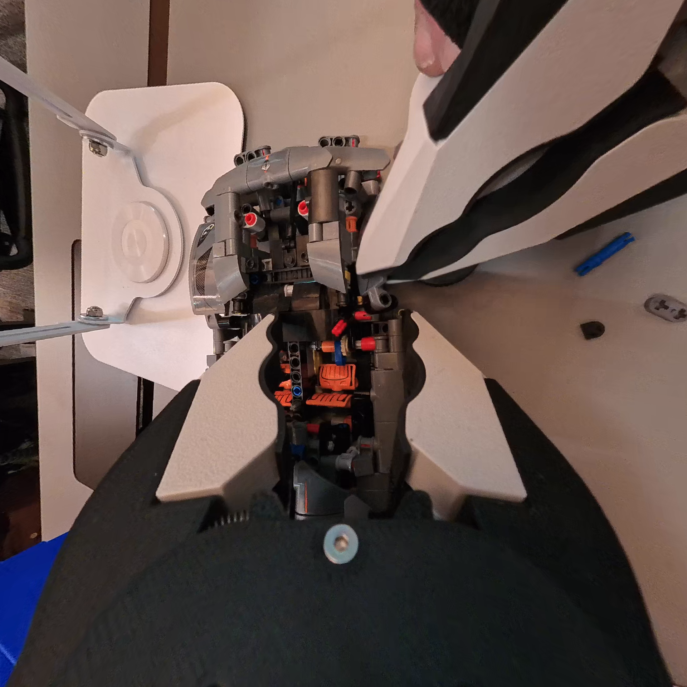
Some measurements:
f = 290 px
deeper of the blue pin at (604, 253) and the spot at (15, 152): spot at (15, 152)
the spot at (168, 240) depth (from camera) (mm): 219
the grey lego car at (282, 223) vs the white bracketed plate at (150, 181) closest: grey lego car
